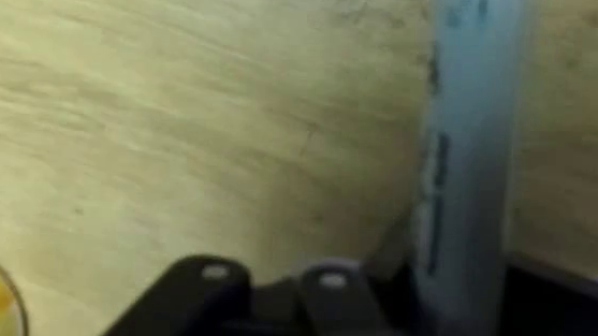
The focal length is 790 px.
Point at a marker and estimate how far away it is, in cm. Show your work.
Location: (480, 77)
Edge pixels: (422, 143), (512, 152)
Size in the image = √((512 − 422)² + (152 − 143)²) = 90 px
Actual size ≈ 1.5 cm
Depth = focal length × actual size / size in the image = 790 × 1.5 / 90 = 13.2 cm
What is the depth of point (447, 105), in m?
0.13
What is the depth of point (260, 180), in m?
0.33
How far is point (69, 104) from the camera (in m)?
0.33
